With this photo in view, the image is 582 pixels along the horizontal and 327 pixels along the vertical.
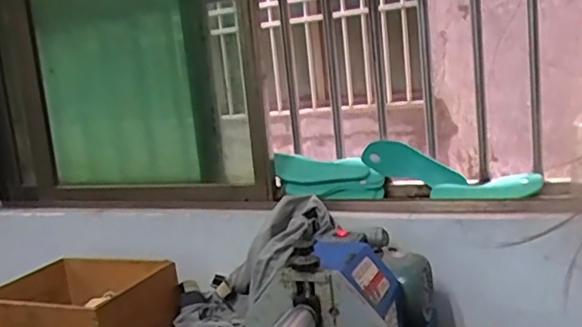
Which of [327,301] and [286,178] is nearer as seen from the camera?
[327,301]

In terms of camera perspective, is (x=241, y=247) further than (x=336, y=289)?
Yes

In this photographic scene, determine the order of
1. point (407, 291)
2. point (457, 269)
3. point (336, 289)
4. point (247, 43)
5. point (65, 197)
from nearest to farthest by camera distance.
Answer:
1. point (336, 289)
2. point (407, 291)
3. point (457, 269)
4. point (247, 43)
5. point (65, 197)

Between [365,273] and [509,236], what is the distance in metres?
0.34

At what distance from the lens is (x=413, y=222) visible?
1.17 m

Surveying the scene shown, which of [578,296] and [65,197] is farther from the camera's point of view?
[65,197]

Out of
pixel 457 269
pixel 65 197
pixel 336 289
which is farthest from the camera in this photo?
pixel 65 197

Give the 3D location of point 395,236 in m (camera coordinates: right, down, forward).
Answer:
(0.201, 0.141, 1.135)

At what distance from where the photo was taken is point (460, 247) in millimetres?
1148

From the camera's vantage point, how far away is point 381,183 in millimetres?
1344

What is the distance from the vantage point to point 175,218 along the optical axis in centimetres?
137.9

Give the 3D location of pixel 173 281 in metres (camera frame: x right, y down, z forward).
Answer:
(-0.254, 0.256, 1.279)

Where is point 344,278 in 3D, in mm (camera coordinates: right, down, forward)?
(77, 168, 859)

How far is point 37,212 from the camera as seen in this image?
5.087 ft

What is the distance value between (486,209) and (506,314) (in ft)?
0.66

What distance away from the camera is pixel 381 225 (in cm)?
114.7

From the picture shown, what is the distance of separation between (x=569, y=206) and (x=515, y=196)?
0.416ft

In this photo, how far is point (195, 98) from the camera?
1374 millimetres

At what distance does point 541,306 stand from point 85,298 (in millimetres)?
948

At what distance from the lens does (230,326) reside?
1185 mm

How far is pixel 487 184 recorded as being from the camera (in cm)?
126.2

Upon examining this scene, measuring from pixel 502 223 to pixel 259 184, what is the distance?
547 mm

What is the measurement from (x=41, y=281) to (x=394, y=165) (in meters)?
0.85
